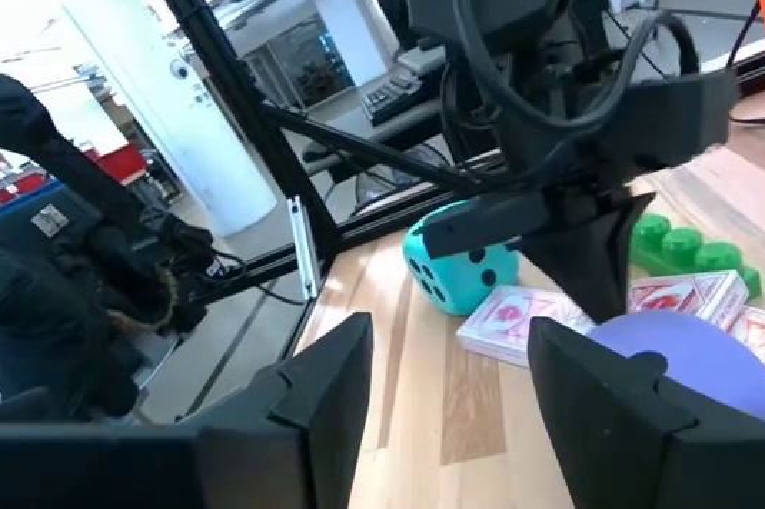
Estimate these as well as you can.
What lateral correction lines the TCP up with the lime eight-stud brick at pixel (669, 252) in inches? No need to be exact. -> Right by 7 in.
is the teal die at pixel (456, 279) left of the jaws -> No.
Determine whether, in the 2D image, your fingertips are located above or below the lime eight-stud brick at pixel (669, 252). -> Below.
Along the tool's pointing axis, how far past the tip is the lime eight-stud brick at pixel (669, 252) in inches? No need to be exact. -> Approximately 9 in.
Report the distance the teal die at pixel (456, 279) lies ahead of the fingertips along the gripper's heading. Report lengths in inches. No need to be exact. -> Approximately 11 in.
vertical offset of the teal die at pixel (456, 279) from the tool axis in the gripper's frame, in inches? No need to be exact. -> Down by 4 in.
